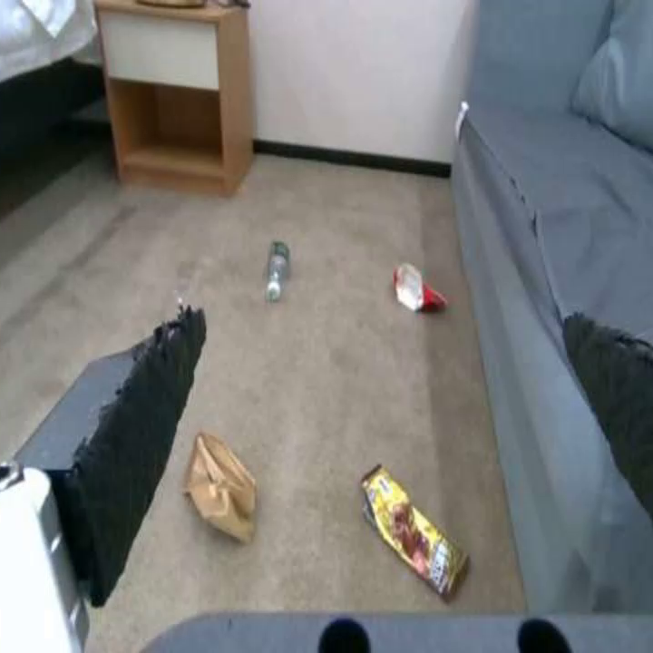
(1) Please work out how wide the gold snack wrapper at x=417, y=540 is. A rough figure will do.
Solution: 7 cm wide.
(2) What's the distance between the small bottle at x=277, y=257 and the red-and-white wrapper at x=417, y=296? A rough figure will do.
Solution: 39 cm or so.
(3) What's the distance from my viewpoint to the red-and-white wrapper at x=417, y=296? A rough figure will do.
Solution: The depth is 121 cm.
